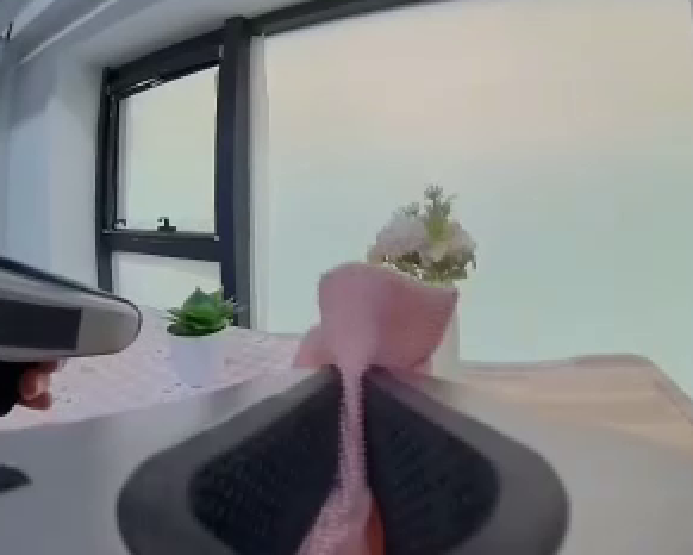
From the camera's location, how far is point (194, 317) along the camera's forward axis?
1.947ft

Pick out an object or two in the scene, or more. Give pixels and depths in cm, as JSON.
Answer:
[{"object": "cloth", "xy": [372, 310], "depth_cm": 11.6}]

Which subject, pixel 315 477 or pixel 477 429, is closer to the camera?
pixel 477 429

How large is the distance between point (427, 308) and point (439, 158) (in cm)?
103.5

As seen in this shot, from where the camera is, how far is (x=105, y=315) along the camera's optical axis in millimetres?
156

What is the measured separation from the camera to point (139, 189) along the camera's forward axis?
1640 millimetres

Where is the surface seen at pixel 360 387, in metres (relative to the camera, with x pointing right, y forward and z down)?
(0.004, 0.111, 0.034)

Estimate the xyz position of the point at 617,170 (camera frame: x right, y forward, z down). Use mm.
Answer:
(773, 838, -269)

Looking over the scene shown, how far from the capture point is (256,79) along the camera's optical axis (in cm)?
123.0

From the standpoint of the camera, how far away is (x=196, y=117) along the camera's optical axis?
1.388m

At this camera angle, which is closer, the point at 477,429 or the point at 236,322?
the point at 477,429

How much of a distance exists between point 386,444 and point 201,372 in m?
0.585

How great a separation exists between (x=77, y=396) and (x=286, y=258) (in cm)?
90.1

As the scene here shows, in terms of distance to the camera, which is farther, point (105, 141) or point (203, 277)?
point (105, 141)

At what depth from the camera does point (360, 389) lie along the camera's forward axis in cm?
11.1

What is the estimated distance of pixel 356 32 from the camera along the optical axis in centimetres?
106.0

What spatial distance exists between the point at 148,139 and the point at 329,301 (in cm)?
185.4

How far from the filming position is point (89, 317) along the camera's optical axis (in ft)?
0.489
